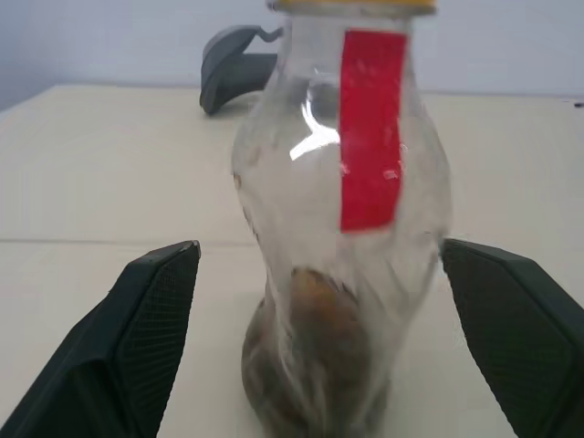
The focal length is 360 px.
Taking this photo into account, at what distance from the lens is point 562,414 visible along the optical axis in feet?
0.198

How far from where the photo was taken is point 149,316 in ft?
0.221

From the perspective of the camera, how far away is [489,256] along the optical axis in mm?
80

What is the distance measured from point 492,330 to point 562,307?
0.64 inches

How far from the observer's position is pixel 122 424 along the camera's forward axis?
0.061 meters

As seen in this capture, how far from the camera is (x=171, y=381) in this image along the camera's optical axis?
0.075m

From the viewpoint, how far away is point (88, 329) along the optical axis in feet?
0.198

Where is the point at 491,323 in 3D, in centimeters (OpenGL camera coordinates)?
(4.3, -2.2, -7.7)

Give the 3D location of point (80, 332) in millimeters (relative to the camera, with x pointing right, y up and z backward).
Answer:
(-36, -19, -61)

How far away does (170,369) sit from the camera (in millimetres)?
75

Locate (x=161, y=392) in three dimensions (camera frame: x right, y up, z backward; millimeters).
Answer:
(-26, -34, -71)

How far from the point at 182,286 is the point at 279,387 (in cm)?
5.6

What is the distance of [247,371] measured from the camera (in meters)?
0.127

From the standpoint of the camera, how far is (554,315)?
62 millimetres

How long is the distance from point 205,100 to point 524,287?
40.4 cm

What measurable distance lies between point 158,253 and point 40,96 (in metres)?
0.553

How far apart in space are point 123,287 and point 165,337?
0.045 ft
